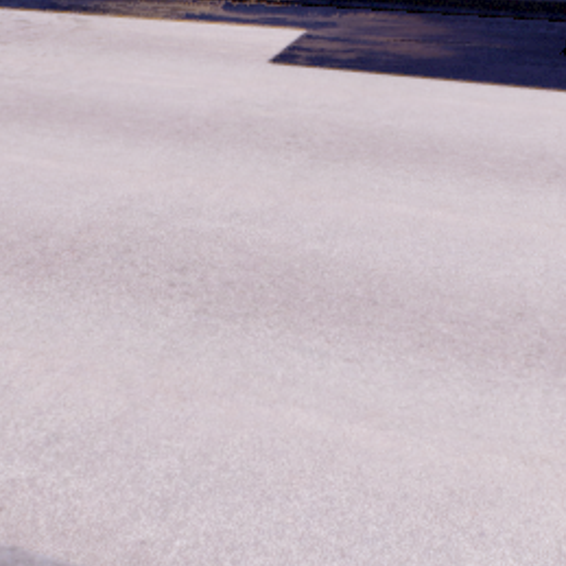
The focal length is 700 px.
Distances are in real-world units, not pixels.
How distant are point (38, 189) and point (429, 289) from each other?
4888 millimetres

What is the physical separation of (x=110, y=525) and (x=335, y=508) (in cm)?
149

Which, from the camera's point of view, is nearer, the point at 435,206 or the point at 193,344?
the point at 193,344

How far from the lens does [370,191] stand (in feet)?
28.6

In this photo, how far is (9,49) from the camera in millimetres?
14026

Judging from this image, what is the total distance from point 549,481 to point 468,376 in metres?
1.21

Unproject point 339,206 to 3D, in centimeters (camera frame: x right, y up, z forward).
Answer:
(63, 77, 836)

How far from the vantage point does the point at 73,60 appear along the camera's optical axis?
13402mm

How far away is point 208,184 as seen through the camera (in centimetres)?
889

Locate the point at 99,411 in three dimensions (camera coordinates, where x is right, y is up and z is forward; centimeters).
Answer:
(-142, -101, 528)

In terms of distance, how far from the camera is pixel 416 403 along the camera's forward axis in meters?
5.38

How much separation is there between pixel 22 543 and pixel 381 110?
8.57 metres

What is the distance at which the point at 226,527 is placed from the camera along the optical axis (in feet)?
14.1

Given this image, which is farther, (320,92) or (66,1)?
(66,1)

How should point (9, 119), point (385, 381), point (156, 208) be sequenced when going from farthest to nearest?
point (9, 119)
point (156, 208)
point (385, 381)

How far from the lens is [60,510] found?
4405 millimetres

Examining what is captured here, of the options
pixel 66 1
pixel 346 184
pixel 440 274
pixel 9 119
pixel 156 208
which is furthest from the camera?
pixel 66 1

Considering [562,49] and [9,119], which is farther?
[562,49]

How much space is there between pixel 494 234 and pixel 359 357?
2684mm

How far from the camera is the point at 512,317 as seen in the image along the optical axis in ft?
21.0

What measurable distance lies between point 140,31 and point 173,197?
7.58 metres

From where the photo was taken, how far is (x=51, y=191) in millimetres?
8745

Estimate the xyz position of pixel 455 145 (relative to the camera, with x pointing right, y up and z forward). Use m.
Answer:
(2.25, 1.67, 9.92)
